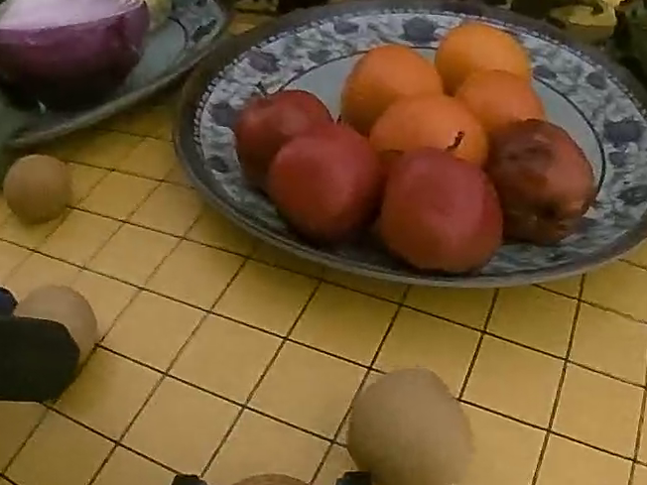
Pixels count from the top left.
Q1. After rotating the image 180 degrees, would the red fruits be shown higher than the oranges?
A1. yes

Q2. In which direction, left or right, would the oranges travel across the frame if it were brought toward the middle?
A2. left

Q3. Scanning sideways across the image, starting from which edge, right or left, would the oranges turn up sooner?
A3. right

